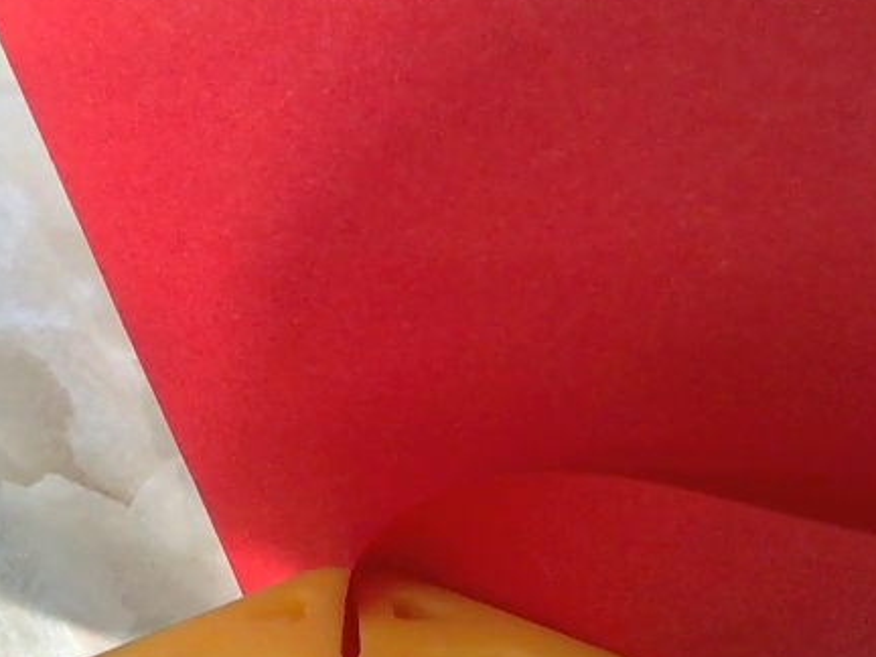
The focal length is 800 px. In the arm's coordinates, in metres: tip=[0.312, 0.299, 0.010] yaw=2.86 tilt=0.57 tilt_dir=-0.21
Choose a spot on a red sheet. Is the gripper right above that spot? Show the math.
Red sheet: at (503, 140)
Going straight down, the gripper lands at: (355, 603)
Gap right in the picture: about 0.014 m
Gap up in the picture: about 0.058 m
Picture right, in the arm's axes = (cos(yaw), sin(yaw)) = (cos(2.86), sin(2.86)) = (-0.961, 0.278)
Picture up, in the arm's axes = (-sin(yaw), cos(yaw)) = (-0.278, -0.961)
Move = gap right * picture right + gap up * picture up = 0.014 * (-0.961, 0.278) + 0.058 * (-0.278, -0.961) = (-0.030, -0.052) m
Goal = tip + move = (0.312, 0.299) + (-0.030, -0.052) = (0.282, 0.247) m
Length of the move = sqrt((-0.030)^2 + (-0.052)^2) = 0.060 m
Lined up (within 0.02 m)? 0.060 >= 0.02, so no
